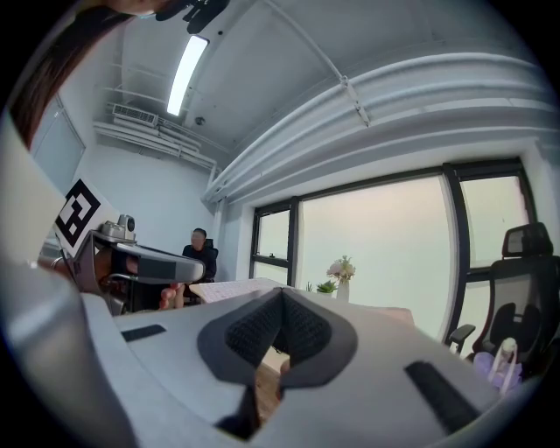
How far into the scene is the surface at (243, 174), counting from the camera? Answer in a sentence. -> Relative to the camera, the surface at (243, 174) sits at a depth of 165 centimetres.
Give an estimate of the distance between the surface at (213, 167) and the surface at (272, 187). Answer in a sentence. -> Taking depth into account, the surface at (213, 167) and the surface at (272, 187) are 171 centimetres apart.
Which object has the greater depth, the surface at (336, 263) or the surface at (294, 285)? Answer in a sentence. -> Looking at the surface at (336, 263) and the surface at (294, 285), the one further back is the surface at (294, 285).
When you look at this photo, can you tell me which of the two, the surface at (331, 153) or the surface at (237, 220), is positioned farther away from the camera that took it? Answer in a sentence. -> In terms of distance to the camera, between the surface at (331, 153) and the surface at (237, 220) the larger belongs to the surface at (237, 220).
What's the z-distance of the surface at (213, 167) from the camera? Answer in a sentence. -> The surface at (213, 167) appears at a camera distance of 251 centimetres.
Is the separation between the surface at (272, 187) and the camera under 400 centimetres? True or false? -> True.
If you stretched a string from the surface at (243, 174) straight to the surface at (237, 220), how long would it be? Answer in a sentence. -> As the crow flies, the surface at (243, 174) to the surface at (237, 220) is 91 centimetres.
